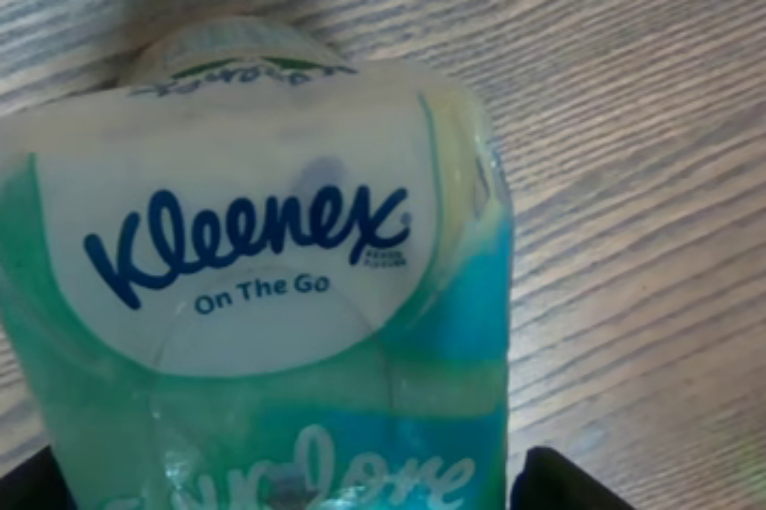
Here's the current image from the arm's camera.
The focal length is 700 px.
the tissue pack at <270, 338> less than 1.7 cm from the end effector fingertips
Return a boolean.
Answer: false
